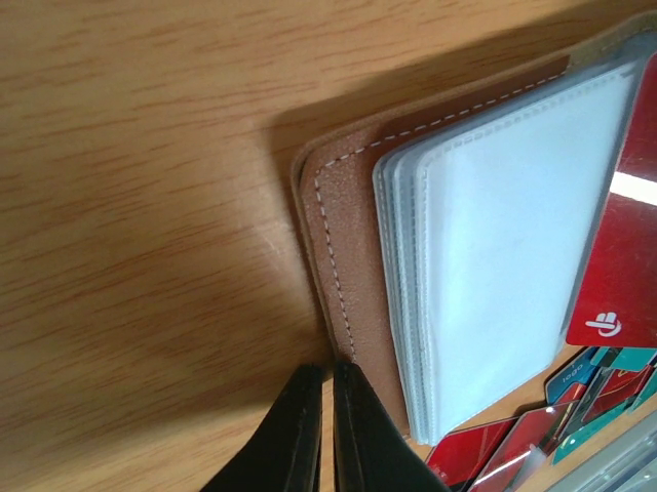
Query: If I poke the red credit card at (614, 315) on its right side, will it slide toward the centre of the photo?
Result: yes
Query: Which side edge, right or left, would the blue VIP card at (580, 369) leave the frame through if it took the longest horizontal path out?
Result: left
